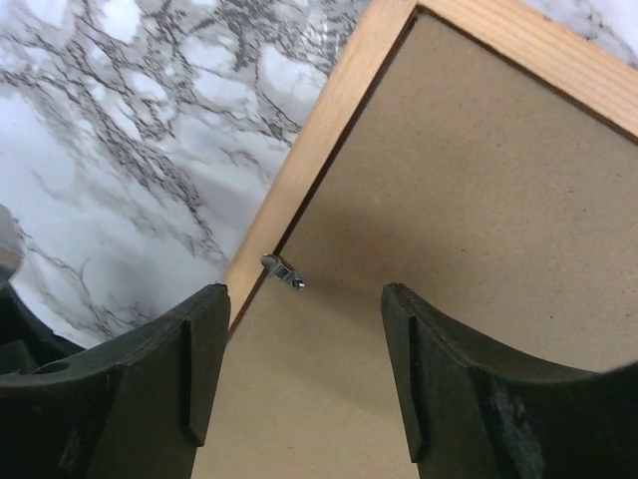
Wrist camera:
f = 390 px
Operator: The small metal clip seen at <282, 271> further away than the point at <487, 82>?
Robot: Yep.
Operator: What is the distance between the camera and the point at <92, 175>, in cm?
Robot: Around 20.9 centimetres.
Operator: is the point at <539, 263> further away than 7 centimetres from cam
Robot: Yep.
Operator: Where along the depth axis is the point at <487, 308>, counting from the camera, in cm?
Robot: Around 15.6 centimetres.
Operator: Say whether the point at <94, 187> is located less than 40 centimetres from the camera that shot this.
Robot: Yep.
